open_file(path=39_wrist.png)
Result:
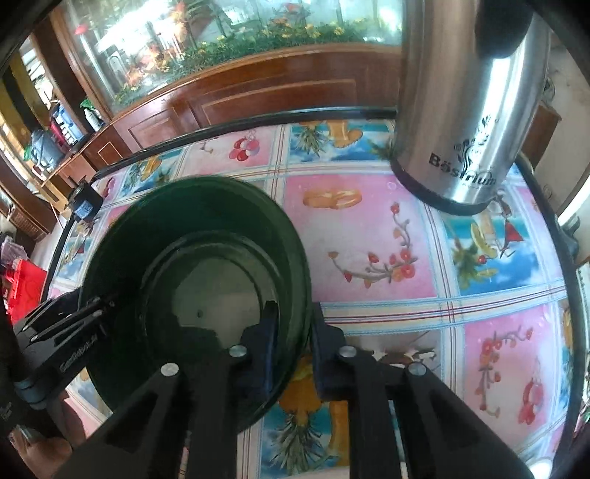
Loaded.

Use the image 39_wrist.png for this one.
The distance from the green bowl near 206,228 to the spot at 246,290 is 6.4 centimeters.
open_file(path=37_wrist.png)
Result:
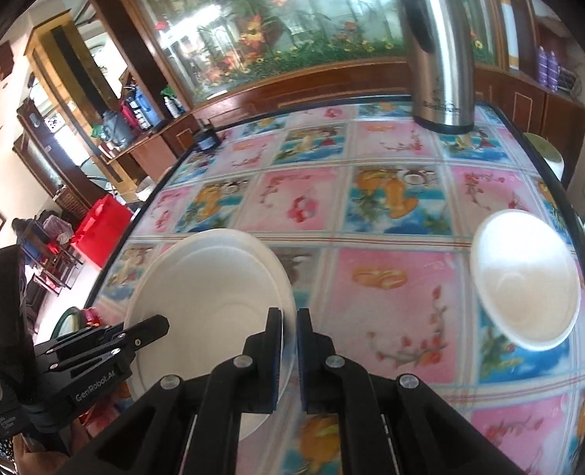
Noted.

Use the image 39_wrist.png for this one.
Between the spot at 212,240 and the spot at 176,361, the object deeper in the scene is the spot at 212,240.
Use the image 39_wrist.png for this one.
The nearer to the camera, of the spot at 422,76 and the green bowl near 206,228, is the spot at 422,76.
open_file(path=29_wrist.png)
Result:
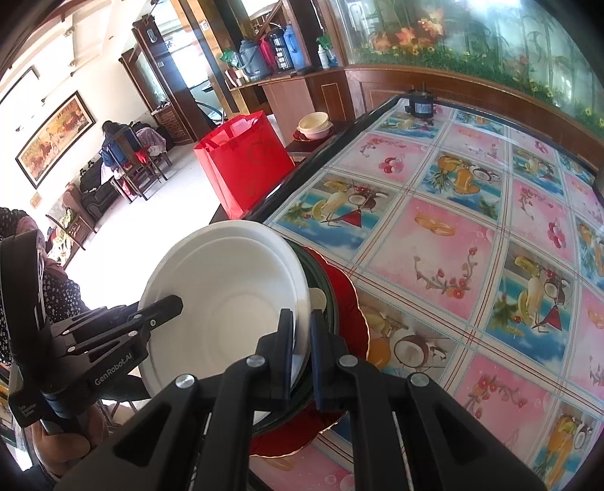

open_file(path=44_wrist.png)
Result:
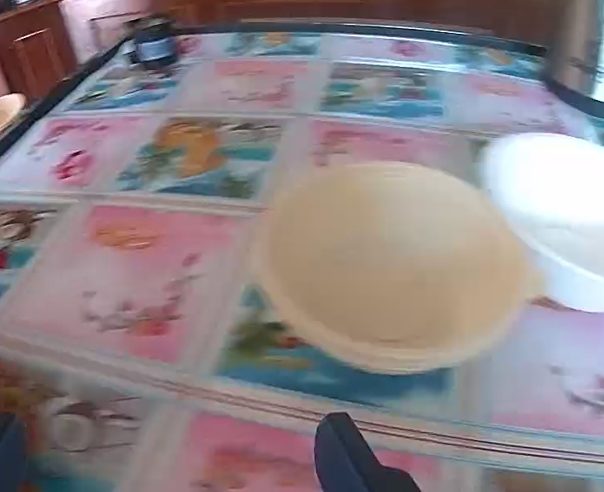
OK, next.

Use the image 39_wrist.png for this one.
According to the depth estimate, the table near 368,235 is 17.6 centimeters from the camera.
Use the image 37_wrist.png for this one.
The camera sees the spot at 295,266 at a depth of 25.4 centimeters.
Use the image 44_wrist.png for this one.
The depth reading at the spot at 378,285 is 30.3 centimeters.
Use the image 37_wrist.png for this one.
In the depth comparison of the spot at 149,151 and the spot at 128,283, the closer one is the spot at 128,283.
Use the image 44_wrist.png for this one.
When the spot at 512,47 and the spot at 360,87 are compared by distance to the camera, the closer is the spot at 360,87.
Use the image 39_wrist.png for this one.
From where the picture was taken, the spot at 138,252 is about 17.0 centimeters away.
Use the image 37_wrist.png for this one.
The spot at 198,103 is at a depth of 125.1 centimeters.
